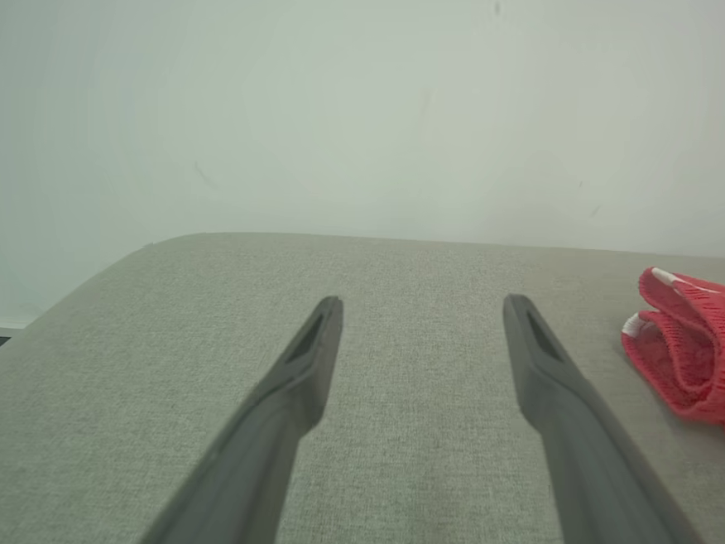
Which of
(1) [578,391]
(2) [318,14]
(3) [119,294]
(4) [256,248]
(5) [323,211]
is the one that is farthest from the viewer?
(5) [323,211]

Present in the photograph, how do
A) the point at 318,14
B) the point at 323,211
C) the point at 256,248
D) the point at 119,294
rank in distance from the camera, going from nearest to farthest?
the point at 119,294
the point at 256,248
the point at 318,14
the point at 323,211

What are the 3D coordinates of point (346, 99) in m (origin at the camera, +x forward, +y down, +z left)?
(0.561, -0.232, 0.019)

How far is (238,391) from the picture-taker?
0.255 meters

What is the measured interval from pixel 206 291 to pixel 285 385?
0.312 metres

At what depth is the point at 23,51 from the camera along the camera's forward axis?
594 mm

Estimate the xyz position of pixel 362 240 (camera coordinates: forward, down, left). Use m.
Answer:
(0.458, -0.035, -0.001)

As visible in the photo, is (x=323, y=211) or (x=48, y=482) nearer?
(x=48, y=482)

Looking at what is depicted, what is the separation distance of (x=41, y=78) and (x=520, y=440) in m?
0.750

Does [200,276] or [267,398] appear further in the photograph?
[200,276]

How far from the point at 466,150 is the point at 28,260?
75.6 cm

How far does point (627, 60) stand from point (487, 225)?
281 mm

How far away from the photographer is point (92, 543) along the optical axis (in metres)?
0.183

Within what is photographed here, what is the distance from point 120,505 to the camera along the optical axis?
0.198m

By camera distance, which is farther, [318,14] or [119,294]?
[318,14]

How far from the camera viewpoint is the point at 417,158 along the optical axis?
0.581 meters

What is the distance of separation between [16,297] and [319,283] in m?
0.729

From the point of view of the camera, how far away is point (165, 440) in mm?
228

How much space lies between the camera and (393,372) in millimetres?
258

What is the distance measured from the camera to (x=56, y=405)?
0.860 feet

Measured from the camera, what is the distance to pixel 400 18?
510 mm

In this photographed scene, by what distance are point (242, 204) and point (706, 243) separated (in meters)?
0.736

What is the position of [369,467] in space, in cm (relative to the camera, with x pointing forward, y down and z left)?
(20.3, 10.1, -0.4)
